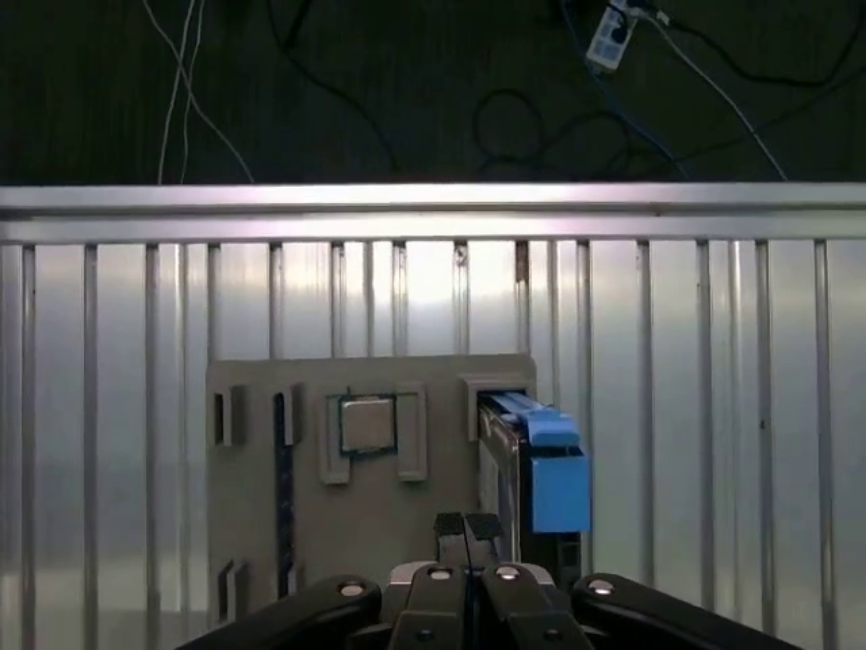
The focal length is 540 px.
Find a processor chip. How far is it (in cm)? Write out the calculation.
Location: (367, 424)
Endpoints: (368, 397), (368, 452)
Apparent size = 452 - 397 = 55 px
Physical size: about 3.4 cm
Distance from the camera = focal length * physical size / apparent size = 540 * 3.4 / 55 = 33.4 cm
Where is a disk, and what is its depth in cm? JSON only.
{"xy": [540, 467], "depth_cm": 18.7}
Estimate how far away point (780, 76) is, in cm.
121.9
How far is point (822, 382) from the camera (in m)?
0.357
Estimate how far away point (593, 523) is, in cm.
35.2
